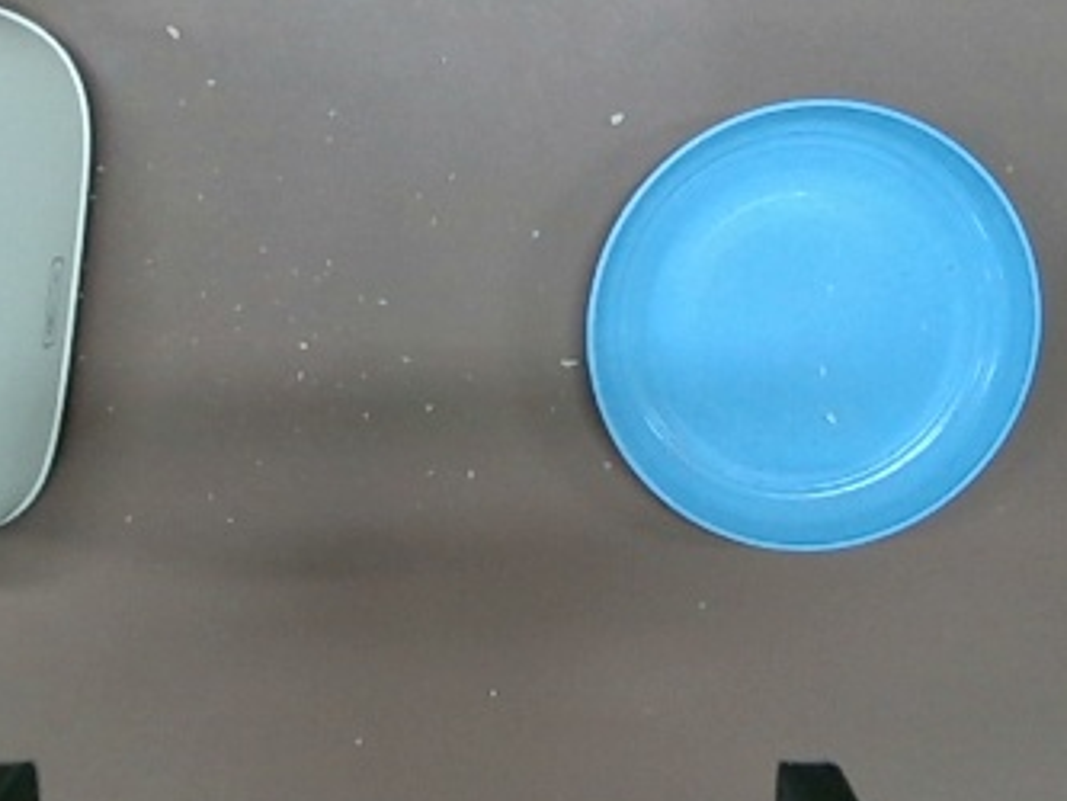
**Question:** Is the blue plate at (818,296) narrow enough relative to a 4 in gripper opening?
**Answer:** no

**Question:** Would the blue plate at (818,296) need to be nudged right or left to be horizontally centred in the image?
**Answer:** left

